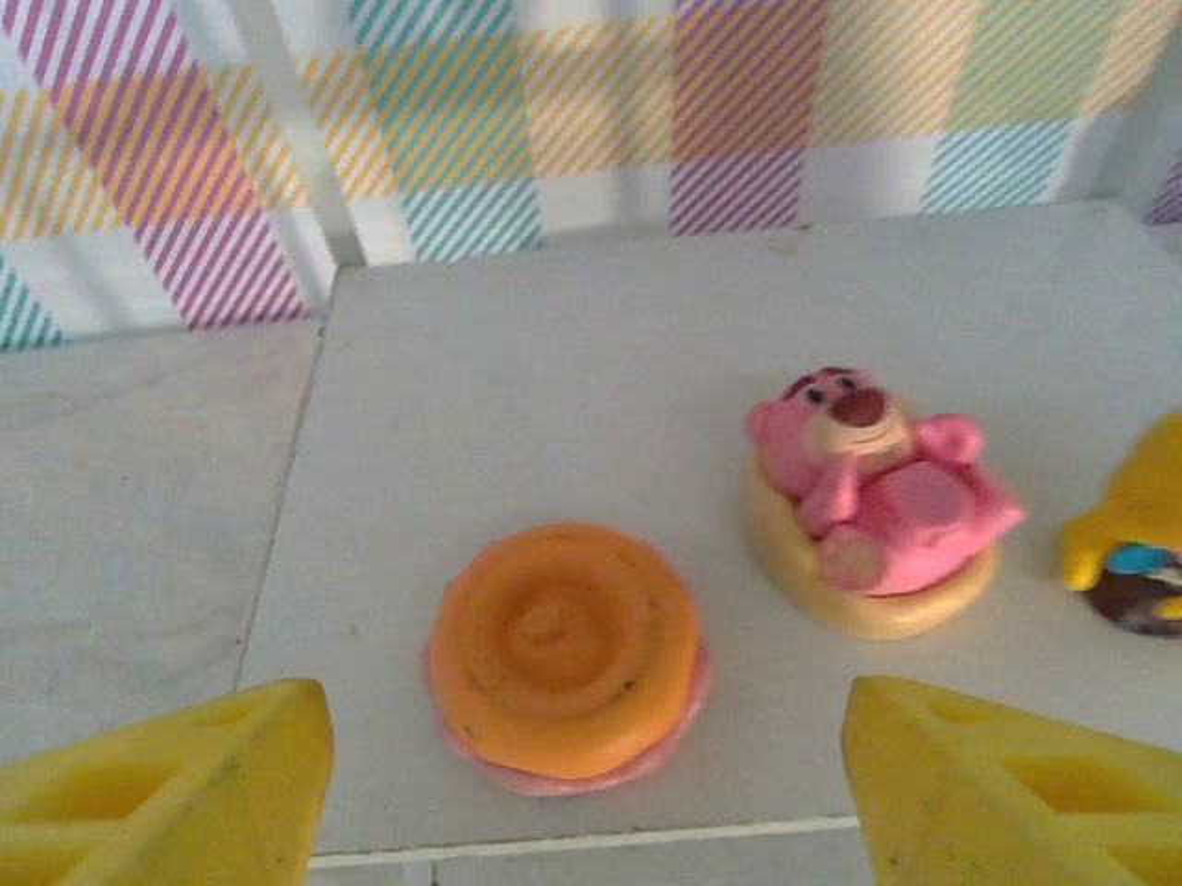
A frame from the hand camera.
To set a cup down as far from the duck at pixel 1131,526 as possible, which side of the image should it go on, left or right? Left
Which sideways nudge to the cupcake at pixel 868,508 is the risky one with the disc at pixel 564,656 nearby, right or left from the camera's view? Left
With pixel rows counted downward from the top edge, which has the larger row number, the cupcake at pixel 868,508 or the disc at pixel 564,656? The disc
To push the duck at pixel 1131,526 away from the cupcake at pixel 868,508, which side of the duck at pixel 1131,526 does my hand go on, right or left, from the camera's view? Left
